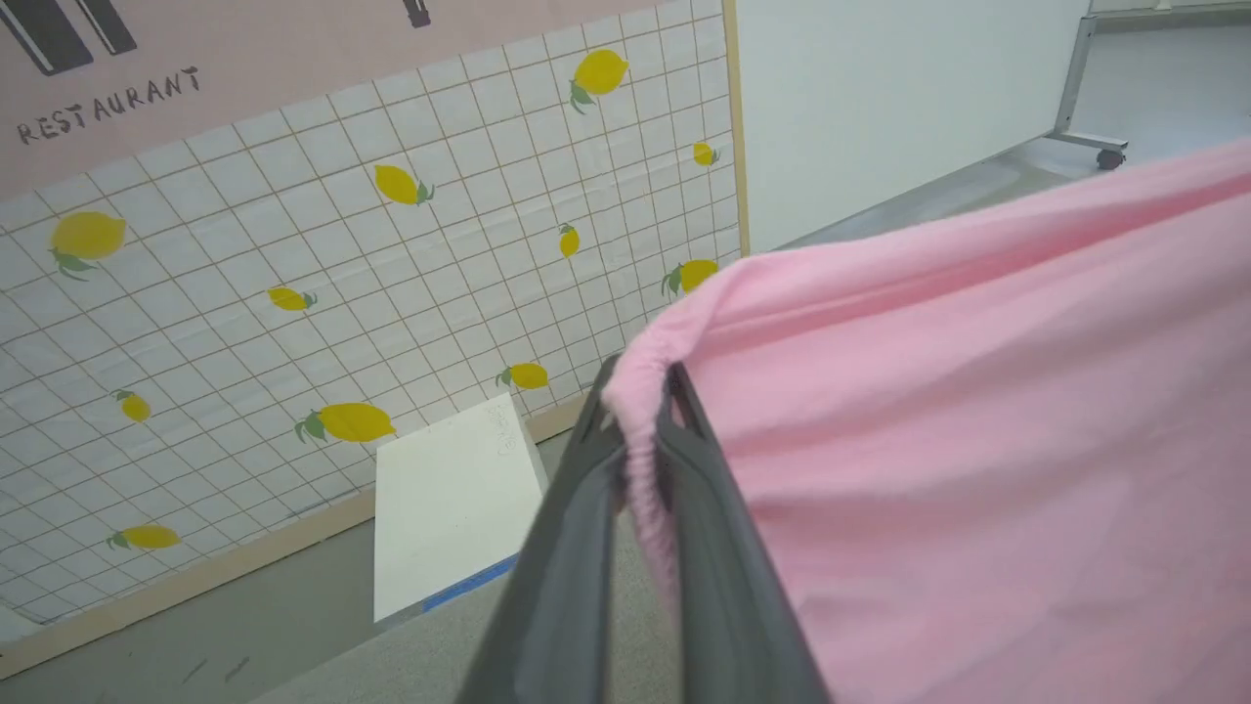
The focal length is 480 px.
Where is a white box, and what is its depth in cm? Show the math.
Location: (450, 499)
Endpoints: (374, 540), (544, 469)
Apparent size = √((544 − 374)² + (540 − 469)²) = 184 px
Real size ≈ 23.8 cm
Depth = focal length × real size / apparent size = 480 × 23.8 / 184 = 62.1 cm
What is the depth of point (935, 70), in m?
1.014
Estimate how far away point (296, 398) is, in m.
0.653
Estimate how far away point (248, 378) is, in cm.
61.3
